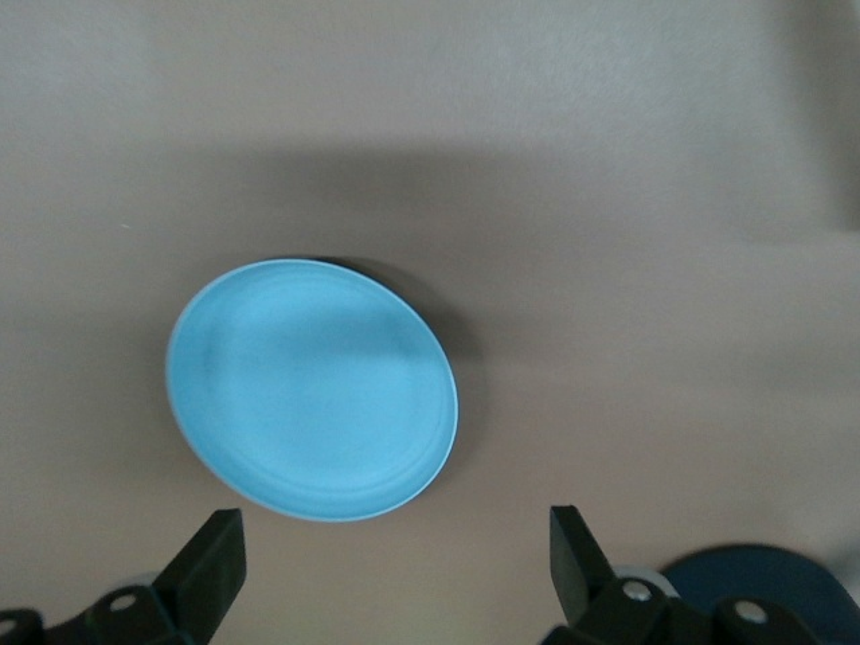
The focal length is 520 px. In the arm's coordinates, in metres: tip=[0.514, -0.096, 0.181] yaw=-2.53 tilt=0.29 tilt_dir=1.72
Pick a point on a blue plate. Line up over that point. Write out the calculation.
Blue plate: pixel (311, 390)
Where the gripper would land: (452, 310)
Offset right in the picture: about -0.101 m
Offset up in the picture: about -0.064 m
Picture right, in the arm's axes = (cos(yaw), sin(yaw)) = (cos(-2.53), sin(-2.53)) = (-0.819, -0.574)
Picture up, in the arm's axes = (-sin(yaw), cos(yaw)) = (0.574, -0.819)
Move = offset right * picture right + offset up * picture up = -0.101 * (-0.819, -0.574) + (-0.064) * (0.574, -0.819) = (0.046, 0.110) m
Goal = tip + move = (0.514, -0.096) + (0.046, 0.110) = (0.560, 0.014) m
Distance to move = sqrt(0.046^2 + 0.110^2) = 0.119 m
Lined up before moving (within 0.02 m)? 0.119 >= 0.02, so no
